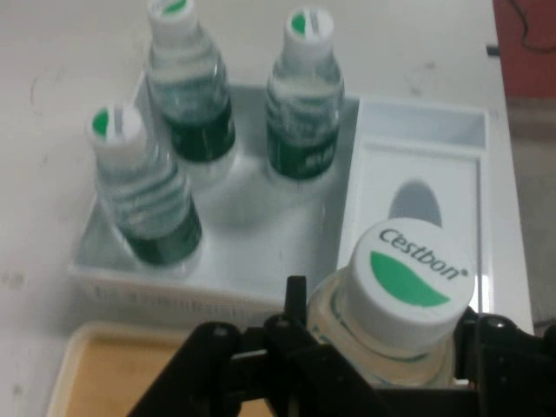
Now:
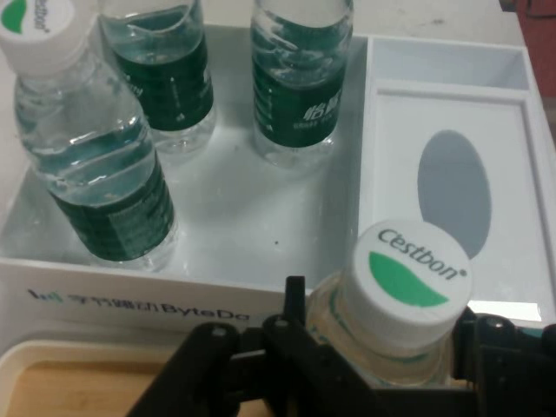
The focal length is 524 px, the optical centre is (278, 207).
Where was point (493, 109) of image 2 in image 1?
[453, 162]
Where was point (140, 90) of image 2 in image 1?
[178, 137]
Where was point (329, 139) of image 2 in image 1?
[327, 173]
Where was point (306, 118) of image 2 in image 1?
[306, 161]
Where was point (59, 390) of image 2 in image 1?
[114, 362]
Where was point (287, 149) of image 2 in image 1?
[293, 180]
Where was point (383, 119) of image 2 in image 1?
[365, 167]
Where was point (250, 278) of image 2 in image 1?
[259, 283]
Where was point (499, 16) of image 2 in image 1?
[484, 60]
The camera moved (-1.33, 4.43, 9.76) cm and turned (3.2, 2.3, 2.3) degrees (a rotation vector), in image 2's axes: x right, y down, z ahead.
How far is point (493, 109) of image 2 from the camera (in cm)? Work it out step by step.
In image 1: (453, 162)
Lens distortion: small
With the camera's turn undone = (453, 162) rotated by (-3.2, -2.3, -2.3) degrees = (428, 185)
Disparity in y = 185 - 109 = 76 px
Pixels from centre = 185 - 207 = -22 px
Depth = (focal length × move down - pixels from centre × move ahead) / disparity = (524 × 4.43 - (-22) × 9.76) / 76 = (2321.32 - (-214.72)) / 76 = 2536.04 / 76 = 33.4 cm
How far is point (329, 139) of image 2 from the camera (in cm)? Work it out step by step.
In image 1: (327, 173)
Lens distortion: small
With the camera's turn undone = (327, 173) rotated by (-3.2, -2.3, -2.3) degrees = (305, 201)
Disparity in y = 201 - 139 = 62 px
Pixels from centre = 201 - 207 = -6 px
Depth = (focal length × move down - pixels from centre × move ahead) / disparity = (524 × 4.43 - (-6) × 9.76) / 62 = (2321.32 - (-58.56)) / 62 = 2379.88 / 62 = 38.4 cm
